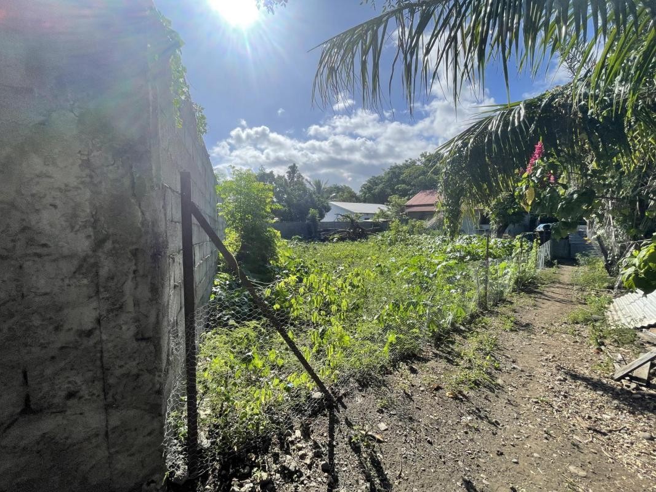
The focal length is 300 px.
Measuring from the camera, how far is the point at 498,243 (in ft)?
29.2

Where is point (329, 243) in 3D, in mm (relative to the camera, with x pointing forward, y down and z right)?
(17453, -162, 77)

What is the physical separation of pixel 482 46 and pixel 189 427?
2.86 meters

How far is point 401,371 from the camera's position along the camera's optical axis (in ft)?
10.1

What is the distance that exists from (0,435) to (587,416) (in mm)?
3729

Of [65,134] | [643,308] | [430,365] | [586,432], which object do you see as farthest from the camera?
[643,308]

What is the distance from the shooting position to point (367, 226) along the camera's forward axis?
26.3 metres

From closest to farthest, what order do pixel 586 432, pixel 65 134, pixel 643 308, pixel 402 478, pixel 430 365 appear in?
1. pixel 65 134
2. pixel 402 478
3. pixel 586 432
4. pixel 430 365
5. pixel 643 308

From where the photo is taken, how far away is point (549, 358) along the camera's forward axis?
354cm

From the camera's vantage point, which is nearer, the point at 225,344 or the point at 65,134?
the point at 65,134

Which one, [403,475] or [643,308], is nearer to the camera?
[403,475]

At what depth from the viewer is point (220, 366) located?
230 centimetres

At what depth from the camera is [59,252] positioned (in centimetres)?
120

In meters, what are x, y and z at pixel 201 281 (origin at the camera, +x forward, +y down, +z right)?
(3.36, 0.40, -1.40)

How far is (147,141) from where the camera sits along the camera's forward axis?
1.32 metres

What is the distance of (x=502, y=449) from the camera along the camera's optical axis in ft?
6.95

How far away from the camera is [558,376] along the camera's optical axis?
3.15m

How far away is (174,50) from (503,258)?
25.2 feet

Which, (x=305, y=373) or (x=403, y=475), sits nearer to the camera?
(x=403, y=475)

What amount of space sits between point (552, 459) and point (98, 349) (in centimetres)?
279

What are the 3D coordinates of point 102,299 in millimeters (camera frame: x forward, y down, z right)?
(1265, 225, -940)

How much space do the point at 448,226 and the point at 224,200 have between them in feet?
15.6

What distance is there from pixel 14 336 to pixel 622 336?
566 centimetres
